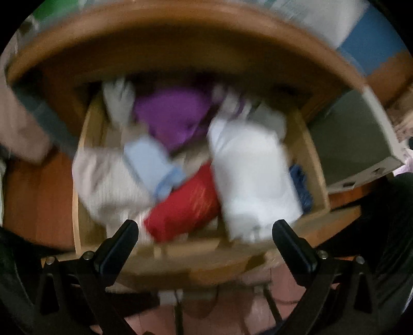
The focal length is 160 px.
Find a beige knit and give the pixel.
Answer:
(108, 180)

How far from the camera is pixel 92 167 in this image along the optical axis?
0.193 meters

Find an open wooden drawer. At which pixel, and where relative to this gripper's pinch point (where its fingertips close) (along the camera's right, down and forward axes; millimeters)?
(88,129), offset (-210, -117, 89)

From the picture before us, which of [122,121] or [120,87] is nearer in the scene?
[120,87]

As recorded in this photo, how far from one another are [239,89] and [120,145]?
0.257 m

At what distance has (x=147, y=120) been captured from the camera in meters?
0.246

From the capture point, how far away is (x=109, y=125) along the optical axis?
29.1cm

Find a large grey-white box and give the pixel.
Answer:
(356,139)

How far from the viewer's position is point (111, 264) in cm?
7.0

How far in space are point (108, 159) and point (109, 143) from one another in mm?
94

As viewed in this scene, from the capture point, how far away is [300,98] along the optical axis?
0.782 feet

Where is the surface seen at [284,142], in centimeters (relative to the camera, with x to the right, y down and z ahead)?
(15.3, -6.5, 28.0)

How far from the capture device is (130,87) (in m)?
0.213

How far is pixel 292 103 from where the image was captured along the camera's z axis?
9.92 inches

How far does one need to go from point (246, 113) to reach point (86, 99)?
0.293 m

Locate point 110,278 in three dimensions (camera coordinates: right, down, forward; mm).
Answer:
(-55, 59, 65)

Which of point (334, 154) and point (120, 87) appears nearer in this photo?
point (120, 87)

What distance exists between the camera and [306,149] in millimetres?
232

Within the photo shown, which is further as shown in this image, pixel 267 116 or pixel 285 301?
pixel 285 301

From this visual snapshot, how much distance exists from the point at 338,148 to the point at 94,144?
502 mm
